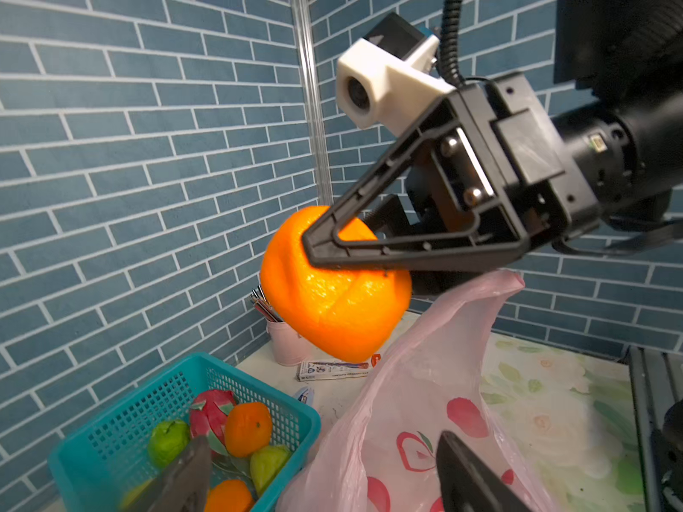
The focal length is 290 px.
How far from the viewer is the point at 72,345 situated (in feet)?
1.49

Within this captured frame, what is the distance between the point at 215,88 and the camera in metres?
0.63

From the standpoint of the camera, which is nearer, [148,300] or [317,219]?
[317,219]

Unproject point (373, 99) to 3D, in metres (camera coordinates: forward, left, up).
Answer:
(0.173, -0.017, 0.082)

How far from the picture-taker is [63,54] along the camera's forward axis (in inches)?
17.00

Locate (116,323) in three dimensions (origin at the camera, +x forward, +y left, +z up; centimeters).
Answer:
(50.5, 42.4, -11.8)

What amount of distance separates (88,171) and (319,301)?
0.55 meters

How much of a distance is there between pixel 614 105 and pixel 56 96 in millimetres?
647

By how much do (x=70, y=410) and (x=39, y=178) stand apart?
1.209 ft

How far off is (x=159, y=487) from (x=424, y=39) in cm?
21.8

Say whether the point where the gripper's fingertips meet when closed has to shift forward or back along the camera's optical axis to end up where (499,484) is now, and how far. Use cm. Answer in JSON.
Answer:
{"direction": "back", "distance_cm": 2.3}

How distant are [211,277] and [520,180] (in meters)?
0.65

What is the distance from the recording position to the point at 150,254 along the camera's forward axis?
0.54m

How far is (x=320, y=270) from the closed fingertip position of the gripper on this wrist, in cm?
6.2

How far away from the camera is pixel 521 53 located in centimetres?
57.9

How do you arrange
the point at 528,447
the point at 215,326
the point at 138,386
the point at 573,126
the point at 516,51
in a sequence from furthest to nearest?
the point at 215,326, the point at 516,51, the point at 138,386, the point at 528,447, the point at 573,126

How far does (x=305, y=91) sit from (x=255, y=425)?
2.588 feet

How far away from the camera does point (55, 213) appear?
0.43 meters

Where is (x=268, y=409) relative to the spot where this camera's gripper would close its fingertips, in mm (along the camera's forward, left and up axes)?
(367, 116, -182)

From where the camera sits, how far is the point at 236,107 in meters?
0.67

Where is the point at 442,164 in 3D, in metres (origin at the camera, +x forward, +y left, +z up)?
(0.132, -0.043, 0.036)

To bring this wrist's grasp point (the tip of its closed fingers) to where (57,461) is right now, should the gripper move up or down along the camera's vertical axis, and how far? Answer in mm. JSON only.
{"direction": "down", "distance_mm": 220}

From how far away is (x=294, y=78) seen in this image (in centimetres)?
80.8

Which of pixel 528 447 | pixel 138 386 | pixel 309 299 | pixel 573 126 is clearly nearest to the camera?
pixel 309 299

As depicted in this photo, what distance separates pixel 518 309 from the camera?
2.345 ft

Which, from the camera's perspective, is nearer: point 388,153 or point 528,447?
point 388,153

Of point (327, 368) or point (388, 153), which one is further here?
point (327, 368)
